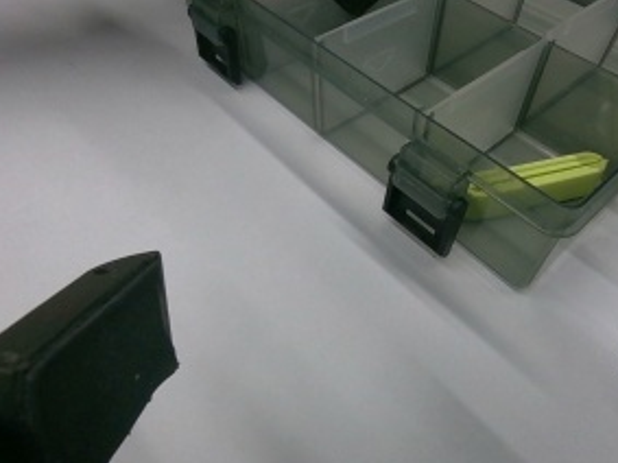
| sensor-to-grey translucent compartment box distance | 150 mm. |
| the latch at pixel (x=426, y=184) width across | 28 mm. |
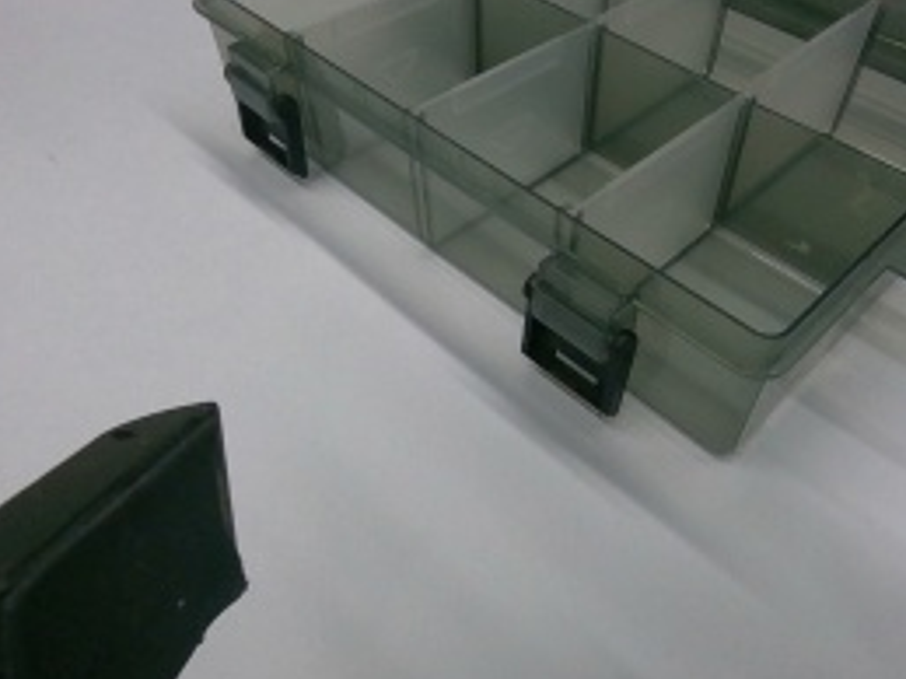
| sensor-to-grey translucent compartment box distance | 171 mm. |
